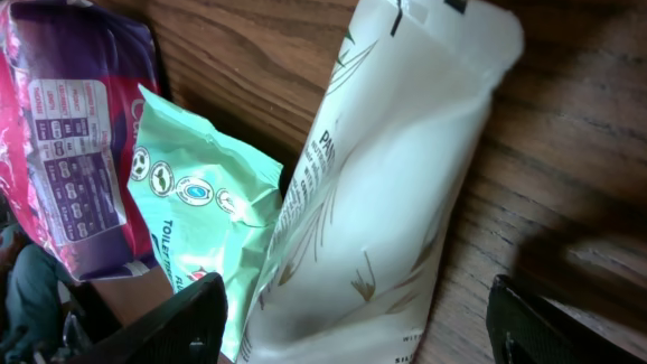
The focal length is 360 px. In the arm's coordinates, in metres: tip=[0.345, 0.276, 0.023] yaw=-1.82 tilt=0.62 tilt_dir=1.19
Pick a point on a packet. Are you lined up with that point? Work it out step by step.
Packet: at (378, 171)
Where the gripper would land if lowered vertically: (354, 294)
Error right in the image ≈ 0.011 m
Error up in the image ≈ 0.039 m
Image right, in the arm's axes = (cos(yaw), sin(yaw)) = (cos(-1.82), sin(-1.82)) = (-0.247, -0.969)
Image up, in the arm's axes = (-sin(yaw), cos(yaw)) = (0.969, -0.247)
Move = error right × image right + error up × image up = 0.011 × (-0.247, -0.969) + 0.039 × (0.969, -0.247) = (0.035, -0.020) m
Goal = tip + move = (0.345, 0.276) + (0.035, -0.020) = (0.380, 0.256) m
Distance to move = √(0.035² + (-0.020)²) = 0.040 m
Lined up (within 0.02 m)? 0.040 ≥ 0.02, so no
